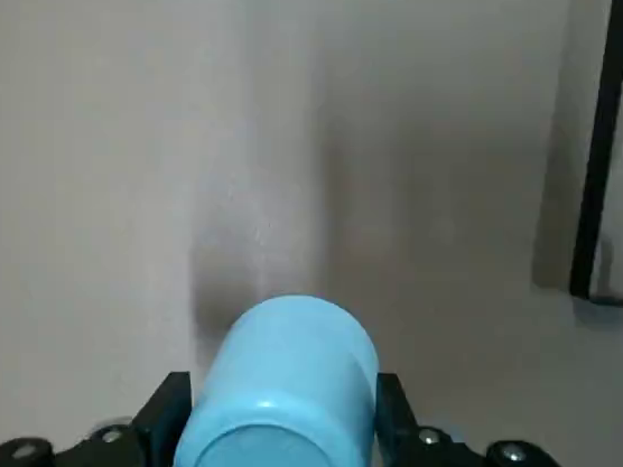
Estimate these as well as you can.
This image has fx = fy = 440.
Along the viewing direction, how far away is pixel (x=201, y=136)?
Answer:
0.190 m from the camera.
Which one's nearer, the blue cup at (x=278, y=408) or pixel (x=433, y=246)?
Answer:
The blue cup at (x=278, y=408) is nearer.
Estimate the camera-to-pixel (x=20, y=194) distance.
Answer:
0.197 m, roughly.
